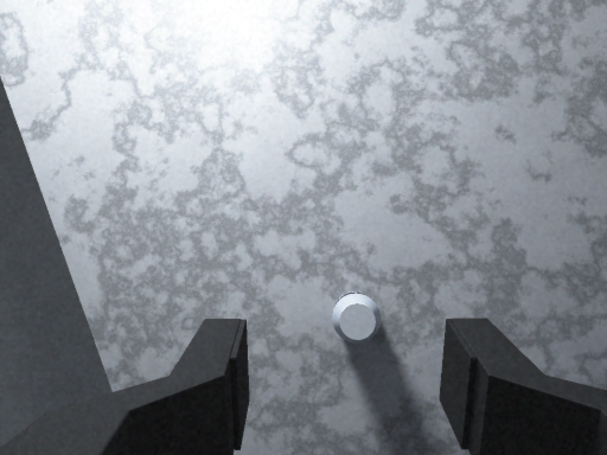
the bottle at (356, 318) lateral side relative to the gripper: right
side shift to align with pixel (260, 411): 56 mm to the left
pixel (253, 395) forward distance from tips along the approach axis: 325 mm
